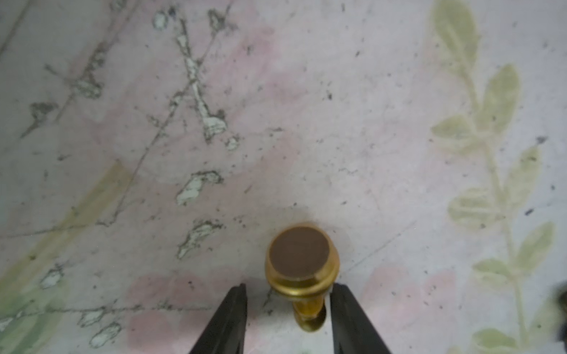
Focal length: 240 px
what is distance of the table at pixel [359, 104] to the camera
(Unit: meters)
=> 0.083 meters.
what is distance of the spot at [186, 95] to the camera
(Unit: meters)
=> 0.079 meters.
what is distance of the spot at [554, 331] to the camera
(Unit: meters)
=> 0.120 meters.
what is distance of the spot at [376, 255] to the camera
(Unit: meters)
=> 0.101 meters.
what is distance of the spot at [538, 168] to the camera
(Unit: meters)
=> 0.094 meters.
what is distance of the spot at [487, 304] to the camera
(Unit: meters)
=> 0.112 meters.
